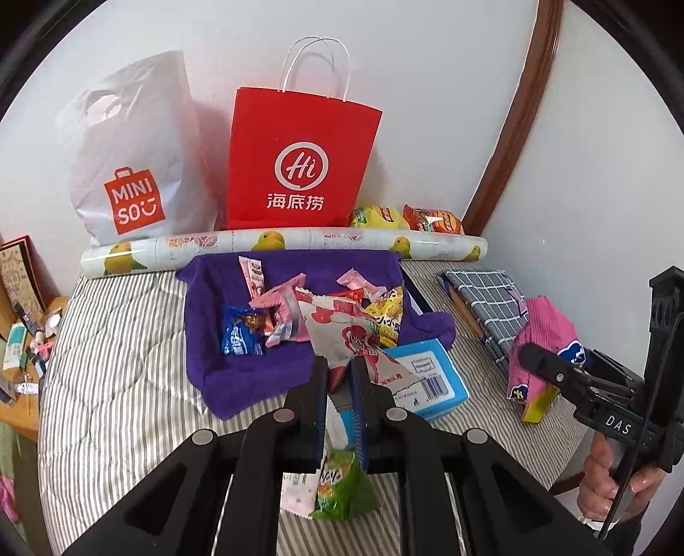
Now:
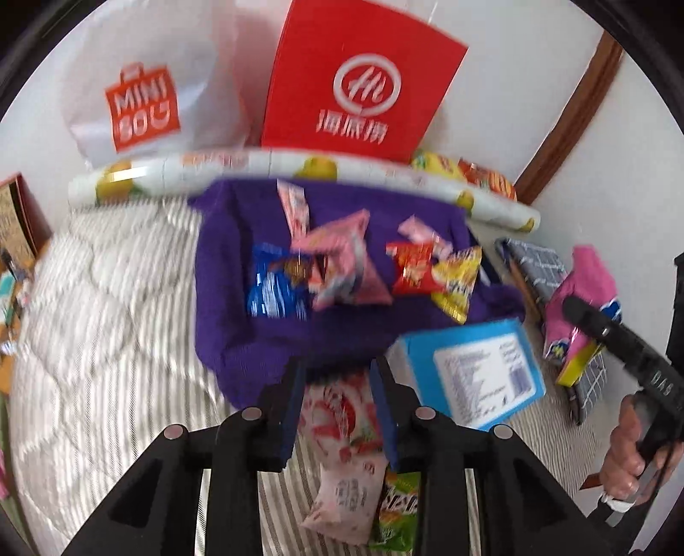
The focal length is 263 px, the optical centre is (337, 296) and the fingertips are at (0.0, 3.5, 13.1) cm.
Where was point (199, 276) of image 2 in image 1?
[188, 328]
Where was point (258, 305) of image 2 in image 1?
[228, 345]
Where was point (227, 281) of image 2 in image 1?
[206, 330]
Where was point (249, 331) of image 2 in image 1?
[223, 364]
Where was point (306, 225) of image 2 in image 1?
[261, 287]
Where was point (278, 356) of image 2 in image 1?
[243, 381]
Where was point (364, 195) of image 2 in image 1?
[308, 256]
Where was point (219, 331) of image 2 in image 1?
[201, 363]
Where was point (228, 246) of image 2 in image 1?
[206, 306]
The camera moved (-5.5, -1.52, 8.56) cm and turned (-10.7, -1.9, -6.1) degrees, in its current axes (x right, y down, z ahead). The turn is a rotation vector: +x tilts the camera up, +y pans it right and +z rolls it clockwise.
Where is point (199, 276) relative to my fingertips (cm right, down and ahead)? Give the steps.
In image 1: (188, 328)
Lens distortion: too large to triangulate
Depth ≈ 17.1 cm
Right of the camera ≈ -9.9 cm
Down from the camera ≈ -1.5 cm
Offset = (right, down, depth) - fingertips = (-9.9, -1.5, 17.1) - (0.0, 3.5, 13.1) = (-9.9, -5.0, 4.0) cm
Between the fingers? no
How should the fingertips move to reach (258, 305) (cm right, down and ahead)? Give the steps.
In image 1: (228, 345)
Lens distortion: too large to triangulate
Depth ≈ 20.5 cm
Right of the camera = (x - centre x) * depth / focal length = (258 - 337) * 20.5 / 263 = -6.2 cm
Down from the camera = (y - centre y) * depth / focal length = (305 - 296) * 20.5 / 263 = 0.7 cm
Offset = (right, down, depth) - fingertips = (-6.2, 0.7, 20.5) - (0.0, 3.5, 13.1) = (-6.2, -2.8, 7.4) cm
Between the fingers? no
